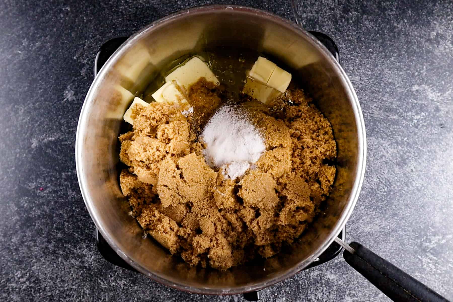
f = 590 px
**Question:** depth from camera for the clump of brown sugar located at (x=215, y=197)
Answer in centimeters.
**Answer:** ~48.7 cm

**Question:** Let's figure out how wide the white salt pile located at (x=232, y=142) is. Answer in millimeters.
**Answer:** ~50 mm

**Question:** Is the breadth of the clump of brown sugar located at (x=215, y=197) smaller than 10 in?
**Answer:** yes

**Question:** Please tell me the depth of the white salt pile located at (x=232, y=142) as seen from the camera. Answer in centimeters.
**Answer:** ~50.7 cm

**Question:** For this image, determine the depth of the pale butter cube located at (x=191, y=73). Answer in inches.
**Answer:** ~20.6 in

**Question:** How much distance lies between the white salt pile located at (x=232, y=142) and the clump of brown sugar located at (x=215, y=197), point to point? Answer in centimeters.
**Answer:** ~5.2 cm

